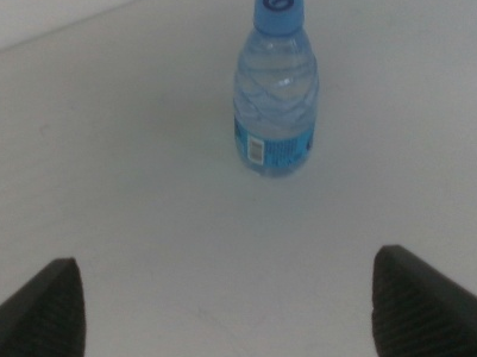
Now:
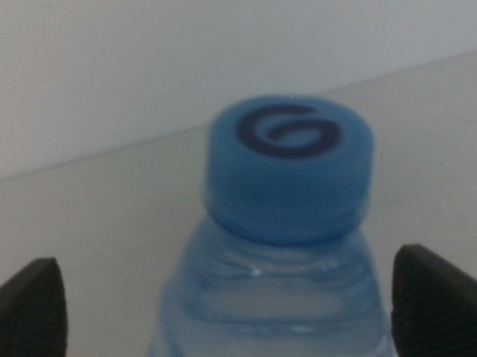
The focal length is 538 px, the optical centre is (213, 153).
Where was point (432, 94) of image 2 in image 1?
out of view
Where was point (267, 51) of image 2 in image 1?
out of view
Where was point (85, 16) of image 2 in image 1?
out of view
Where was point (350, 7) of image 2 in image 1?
out of view
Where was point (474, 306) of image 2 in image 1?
on the gripper
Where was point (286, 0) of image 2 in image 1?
out of view
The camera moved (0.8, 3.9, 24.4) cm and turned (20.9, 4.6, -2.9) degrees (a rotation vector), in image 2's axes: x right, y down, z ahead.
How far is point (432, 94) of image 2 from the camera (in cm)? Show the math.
In image 1: out of view, so can't triangulate
Estimated depth ≈ 47.1 cm
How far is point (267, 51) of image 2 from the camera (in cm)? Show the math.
In image 1: out of view, so can't triangulate
Estimated depth ≈ 41.9 cm
